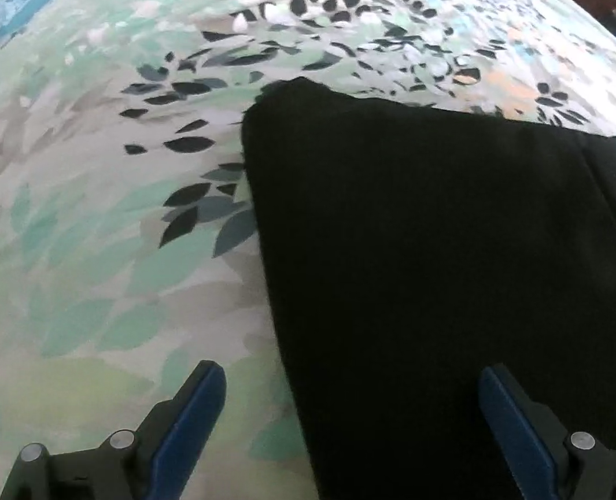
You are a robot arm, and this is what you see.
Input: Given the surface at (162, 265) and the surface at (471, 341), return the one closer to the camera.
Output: That's the surface at (471, 341).
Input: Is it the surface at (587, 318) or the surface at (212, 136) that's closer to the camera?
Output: Going with the surface at (587, 318).
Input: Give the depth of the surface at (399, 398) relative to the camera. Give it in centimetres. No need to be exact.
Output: Around 11 cm.
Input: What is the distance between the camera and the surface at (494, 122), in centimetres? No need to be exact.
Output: I'd estimate 18 cm.
